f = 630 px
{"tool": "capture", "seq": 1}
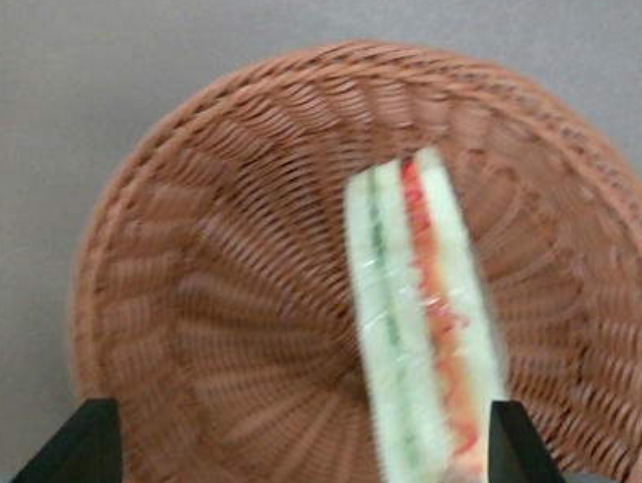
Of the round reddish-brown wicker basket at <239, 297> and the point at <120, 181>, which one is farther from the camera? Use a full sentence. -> Between the round reddish-brown wicker basket at <239, 297> and the point at <120, 181>, the one that lies farther from the camera is the round reddish-brown wicker basket at <239, 297>.
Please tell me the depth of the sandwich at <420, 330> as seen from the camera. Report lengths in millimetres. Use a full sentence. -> The camera is separated from the sandwich at <420, 330> by 244 millimeters.
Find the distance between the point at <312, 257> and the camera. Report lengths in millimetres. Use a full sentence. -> The point at <312, 257> has a depth from the camera of 330 millimeters.
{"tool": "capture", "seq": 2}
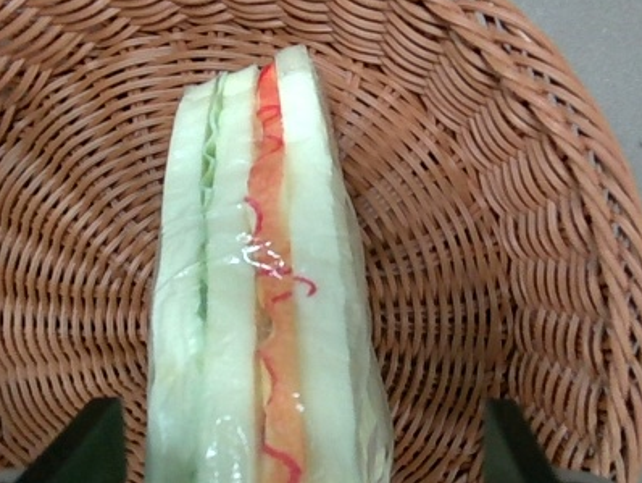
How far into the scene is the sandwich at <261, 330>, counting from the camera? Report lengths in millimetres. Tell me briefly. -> The sandwich at <261, 330> is at a depth of 151 millimeters.
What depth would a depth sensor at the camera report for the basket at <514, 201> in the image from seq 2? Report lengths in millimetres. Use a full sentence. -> The basket at <514, 201> in the image from seq 2 appears at a camera distance of 213 millimeters.
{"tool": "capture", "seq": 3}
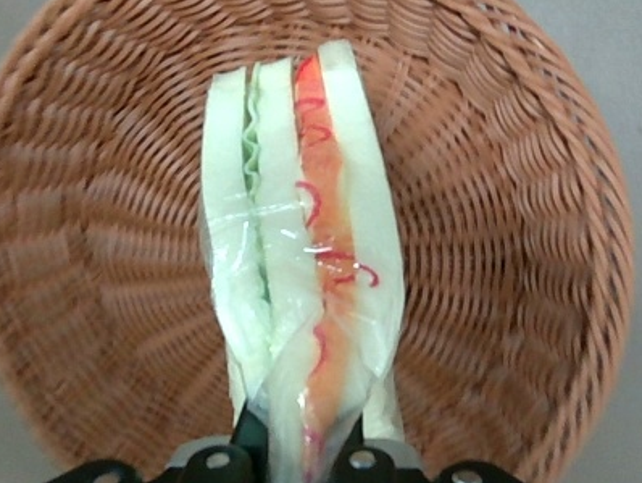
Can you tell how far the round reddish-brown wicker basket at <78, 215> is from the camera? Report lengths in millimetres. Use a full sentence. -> In camera coordinates, the round reddish-brown wicker basket at <78, 215> has a depth of 320 millimeters.
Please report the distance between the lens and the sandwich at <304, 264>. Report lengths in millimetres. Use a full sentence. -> The distance between the lens and the sandwich at <304, 264> is 161 millimeters.
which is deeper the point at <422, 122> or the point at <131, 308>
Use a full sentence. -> Comparing the point at <131, 308> and the point at <422, 122>, the more distant object is the point at <131, 308>.
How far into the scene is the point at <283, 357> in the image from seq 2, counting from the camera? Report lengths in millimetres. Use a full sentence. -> From the lens, the point at <283, 357> in the image from seq 2 is about 148 millimeters away.
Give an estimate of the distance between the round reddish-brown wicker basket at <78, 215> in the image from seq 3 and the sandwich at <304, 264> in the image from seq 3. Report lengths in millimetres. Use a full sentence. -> The distance from the round reddish-brown wicker basket at <78, 215> in the image from seq 3 to the sandwich at <304, 264> in the image from seq 3 is 199 millimeters.
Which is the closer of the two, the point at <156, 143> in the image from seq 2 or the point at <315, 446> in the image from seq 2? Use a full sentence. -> Between the point at <156, 143> in the image from seq 2 and the point at <315, 446> in the image from seq 2, the one closer to the camera is the point at <315, 446> in the image from seq 2.
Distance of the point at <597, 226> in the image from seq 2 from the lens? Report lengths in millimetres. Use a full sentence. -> The estimated depth of the point at <597, 226> in the image from seq 2 from the camera is 179 millimeters.
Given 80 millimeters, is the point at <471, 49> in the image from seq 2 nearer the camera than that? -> no
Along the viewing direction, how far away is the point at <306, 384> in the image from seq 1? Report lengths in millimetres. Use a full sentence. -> The estimated depth of the point at <306, 384> in the image from seq 1 from the camera is 344 millimeters.
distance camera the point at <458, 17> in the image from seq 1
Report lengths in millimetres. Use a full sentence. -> The point at <458, 17> in the image from seq 1 is at a depth of 305 millimeters.
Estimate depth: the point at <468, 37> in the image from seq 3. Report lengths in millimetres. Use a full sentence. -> The point at <468, 37> in the image from seq 3 has a depth from the camera of 235 millimeters.
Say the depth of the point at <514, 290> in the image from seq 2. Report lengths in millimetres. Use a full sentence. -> Seen from the camera, the point at <514, 290> in the image from seq 2 lies at a depth of 231 millimeters.
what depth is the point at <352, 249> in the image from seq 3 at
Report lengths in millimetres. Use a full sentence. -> The camera sees the point at <352, 249> in the image from seq 3 at a depth of 163 millimeters.
